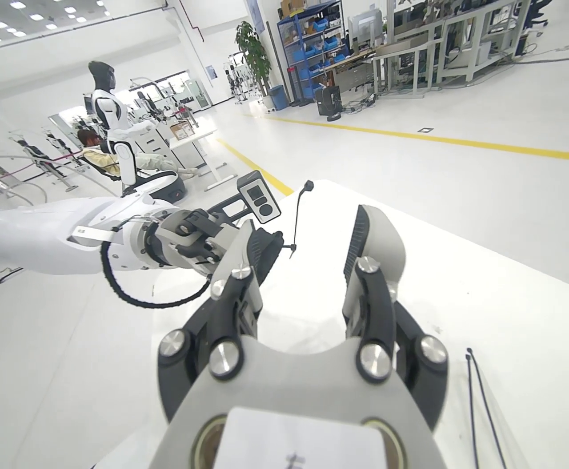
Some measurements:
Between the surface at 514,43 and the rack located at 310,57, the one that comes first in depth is the surface at 514,43.
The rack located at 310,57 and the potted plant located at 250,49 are 5 ft apart.
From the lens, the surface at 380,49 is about 10 ft away.
